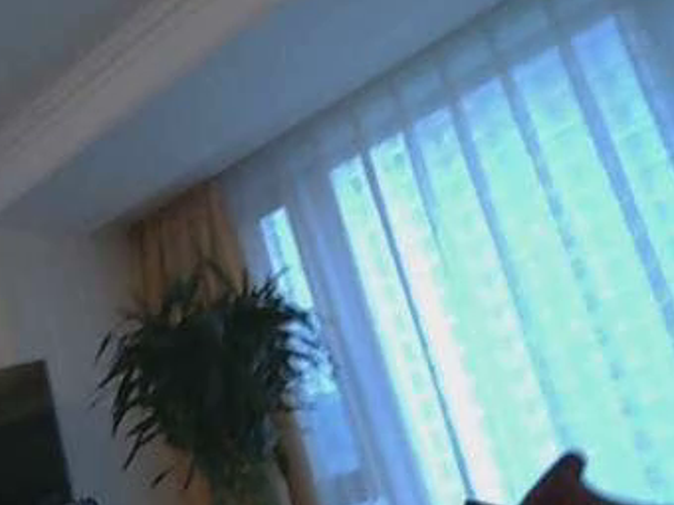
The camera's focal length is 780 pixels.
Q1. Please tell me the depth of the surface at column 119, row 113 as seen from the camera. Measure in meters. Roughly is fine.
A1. 2.5

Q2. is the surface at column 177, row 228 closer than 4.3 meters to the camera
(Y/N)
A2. Y

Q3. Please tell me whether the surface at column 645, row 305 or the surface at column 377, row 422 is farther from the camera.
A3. surface at column 377, row 422

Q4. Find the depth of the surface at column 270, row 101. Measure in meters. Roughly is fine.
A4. 2.7

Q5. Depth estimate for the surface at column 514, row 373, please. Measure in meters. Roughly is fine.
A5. 2.6

